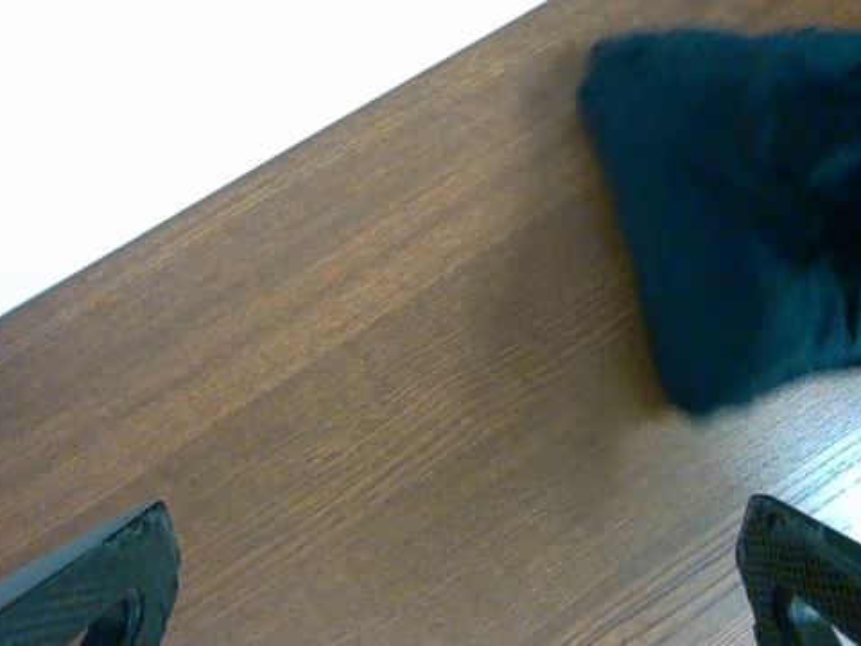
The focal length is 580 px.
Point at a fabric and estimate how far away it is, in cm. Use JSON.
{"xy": [725, 115], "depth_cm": 40.7}
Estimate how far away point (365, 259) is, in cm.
41.3
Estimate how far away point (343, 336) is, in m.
0.40
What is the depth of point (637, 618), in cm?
35.8
